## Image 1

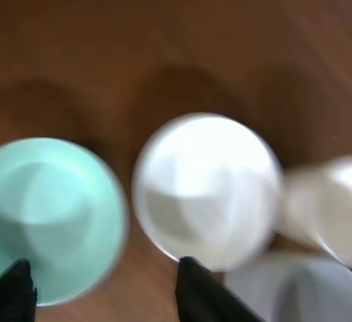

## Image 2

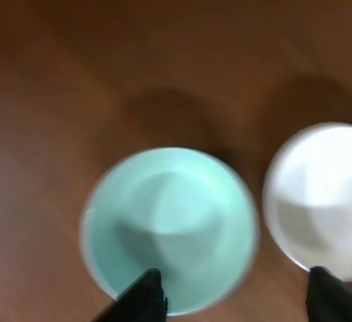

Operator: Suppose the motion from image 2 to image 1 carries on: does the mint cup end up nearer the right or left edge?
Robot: left
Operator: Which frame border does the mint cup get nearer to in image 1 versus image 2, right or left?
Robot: left
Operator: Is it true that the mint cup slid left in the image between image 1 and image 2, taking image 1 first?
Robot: no
